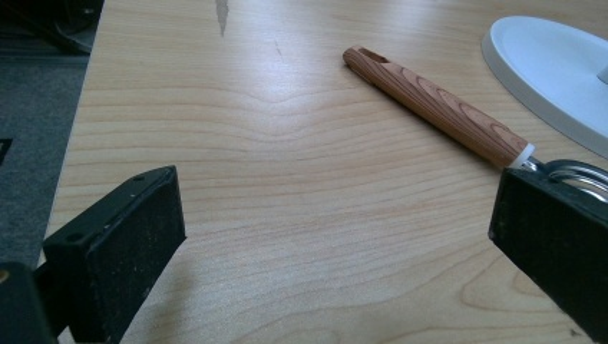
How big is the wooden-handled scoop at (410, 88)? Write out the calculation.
Physical size ≈ 12.2 cm
Edge pixels: (348, 49), (525, 161)
Size in pixels = √((525 − 348)² + (161 − 49)²) = 209 px
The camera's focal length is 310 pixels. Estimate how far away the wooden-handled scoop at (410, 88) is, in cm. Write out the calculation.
Distance = focal length × physical size / size in pixels = 310 × 12.2 / 209 = 18.1 cm
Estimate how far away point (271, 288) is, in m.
0.111
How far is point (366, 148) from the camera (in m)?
0.164
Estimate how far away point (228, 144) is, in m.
0.147
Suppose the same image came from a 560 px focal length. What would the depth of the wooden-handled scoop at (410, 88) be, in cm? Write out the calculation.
Distance = focal length × physical size / size in pixels = 560 × 12.2 / 209 = 32.7 cm
